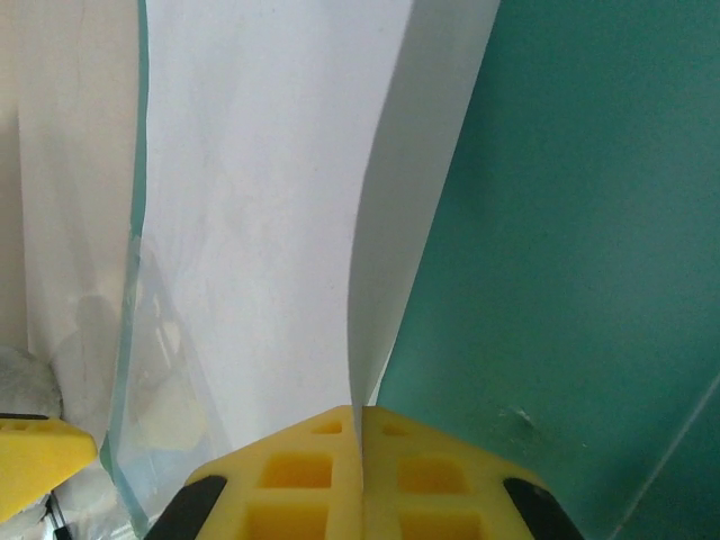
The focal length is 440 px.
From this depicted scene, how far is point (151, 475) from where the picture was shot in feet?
0.80

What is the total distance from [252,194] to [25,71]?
14.28 inches

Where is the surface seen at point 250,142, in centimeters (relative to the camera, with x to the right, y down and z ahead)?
(-3.5, -4.2, 14.4)

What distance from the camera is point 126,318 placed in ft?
0.81

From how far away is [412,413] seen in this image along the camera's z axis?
0.11 meters

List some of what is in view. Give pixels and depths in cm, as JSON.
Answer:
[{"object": "bare teal folder", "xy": [585, 225], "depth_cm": 7.6}, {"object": "files", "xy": [270, 203], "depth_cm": 13.9}]

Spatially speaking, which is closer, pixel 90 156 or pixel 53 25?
pixel 90 156

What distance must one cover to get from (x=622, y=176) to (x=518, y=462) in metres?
0.06

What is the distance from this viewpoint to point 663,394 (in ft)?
0.23

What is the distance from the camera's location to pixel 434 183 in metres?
0.09

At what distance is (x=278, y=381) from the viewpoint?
0.14m

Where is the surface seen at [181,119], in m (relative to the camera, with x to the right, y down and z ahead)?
(-0.071, -0.060, 0.177)

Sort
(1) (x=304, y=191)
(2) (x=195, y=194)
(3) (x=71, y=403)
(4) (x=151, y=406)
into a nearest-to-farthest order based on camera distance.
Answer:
(1) (x=304, y=191) < (2) (x=195, y=194) < (4) (x=151, y=406) < (3) (x=71, y=403)

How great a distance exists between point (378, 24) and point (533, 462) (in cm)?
10.2

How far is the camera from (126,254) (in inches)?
9.35

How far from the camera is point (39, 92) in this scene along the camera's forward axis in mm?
343

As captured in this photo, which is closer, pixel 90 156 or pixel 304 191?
pixel 304 191
